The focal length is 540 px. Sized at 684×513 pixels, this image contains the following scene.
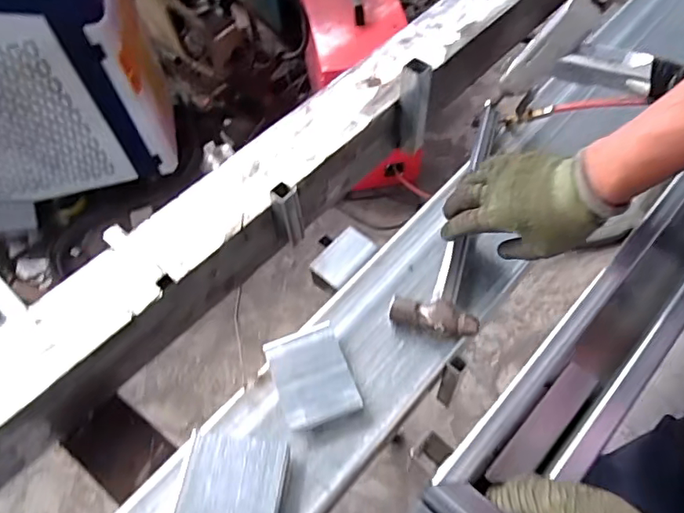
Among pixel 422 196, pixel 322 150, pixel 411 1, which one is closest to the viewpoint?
pixel 322 150

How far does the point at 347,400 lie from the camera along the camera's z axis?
1.786 ft

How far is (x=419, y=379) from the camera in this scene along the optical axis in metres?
0.570

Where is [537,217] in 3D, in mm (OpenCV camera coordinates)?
(186, -37, 511)

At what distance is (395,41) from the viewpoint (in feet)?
2.625

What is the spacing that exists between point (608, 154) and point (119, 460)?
1.981 ft

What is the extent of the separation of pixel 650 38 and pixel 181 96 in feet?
4.617

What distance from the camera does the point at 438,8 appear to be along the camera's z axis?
0.842 meters

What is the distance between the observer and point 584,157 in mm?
501

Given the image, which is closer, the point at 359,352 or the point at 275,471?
the point at 275,471

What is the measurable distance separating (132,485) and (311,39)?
3.919ft

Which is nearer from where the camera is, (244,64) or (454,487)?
(454,487)

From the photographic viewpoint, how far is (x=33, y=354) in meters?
0.579

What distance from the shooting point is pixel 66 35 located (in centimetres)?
113.3

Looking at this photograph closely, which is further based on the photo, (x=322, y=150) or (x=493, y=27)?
(x=493, y=27)

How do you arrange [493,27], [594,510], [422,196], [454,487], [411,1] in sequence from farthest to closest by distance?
[411,1]
[422,196]
[493,27]
[454,487]
[594,510]

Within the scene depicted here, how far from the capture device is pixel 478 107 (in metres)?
1.754

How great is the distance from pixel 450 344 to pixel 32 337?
458mm

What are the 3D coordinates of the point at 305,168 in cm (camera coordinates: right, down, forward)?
(-4.6, -11.2, 68.0)

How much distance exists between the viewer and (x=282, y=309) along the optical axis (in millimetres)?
1384

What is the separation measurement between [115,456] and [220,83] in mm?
1280

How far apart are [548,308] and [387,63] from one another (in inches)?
33.41

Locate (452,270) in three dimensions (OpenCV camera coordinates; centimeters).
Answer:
(12.6, 1.6, 60.8)
